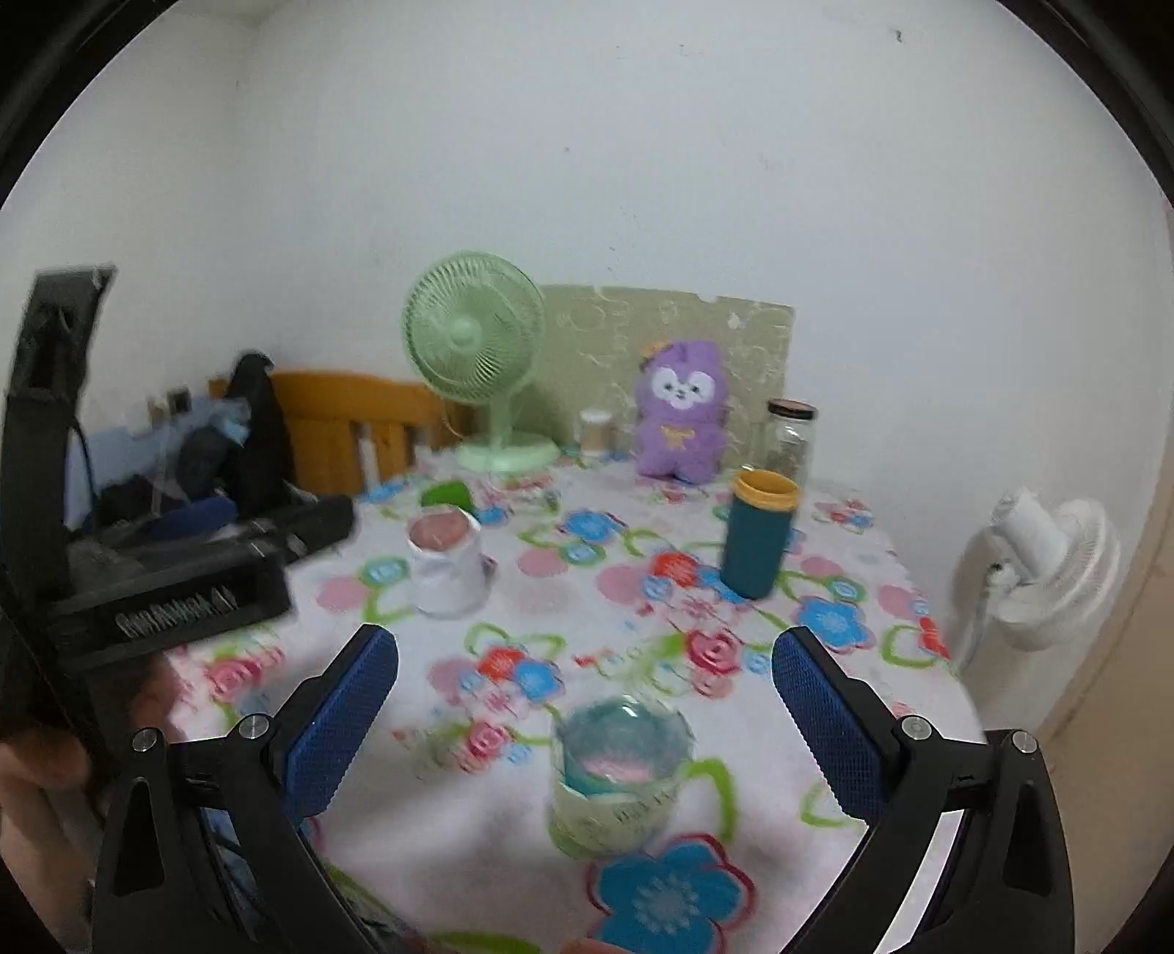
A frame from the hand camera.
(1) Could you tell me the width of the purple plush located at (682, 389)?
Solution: 13 cm
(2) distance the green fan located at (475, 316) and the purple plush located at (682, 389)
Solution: 31 cm
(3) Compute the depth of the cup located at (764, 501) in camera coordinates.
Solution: 36 cm
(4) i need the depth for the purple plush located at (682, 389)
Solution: 64 cm
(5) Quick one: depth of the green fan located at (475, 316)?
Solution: 55 cm
